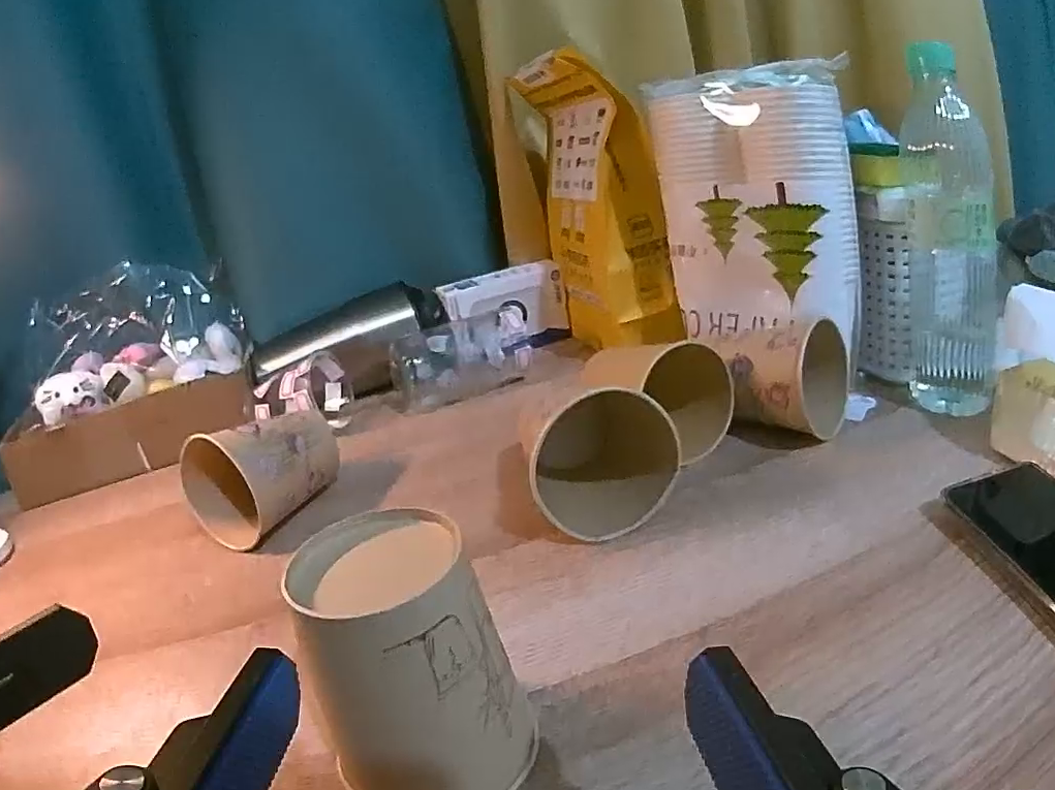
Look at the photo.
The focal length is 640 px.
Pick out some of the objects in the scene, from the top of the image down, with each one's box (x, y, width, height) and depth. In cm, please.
clear plastic bottle: [900, 41, 100, 375], 26.6 cm
cardboard box: [508, 48, 177, 301], 45.8 cm
white paper cup stack: [647, 82, 214, 272], 33.6 cm
white plastic basket: [856, 188, 57, 196], 37.3 cm
cardboard box: [435, 260, 134, 85], 57.5 cm
brown paper cup: [716, 318, 133, 122], 31.2 cm
brown paper cup: [582, 341, 151, 125], 36.4 cm
brown paper cup: [520, 383, 161, 159], 35.3 cm
brown paper cup: [179, 411, 160, 140], 38.5 cm

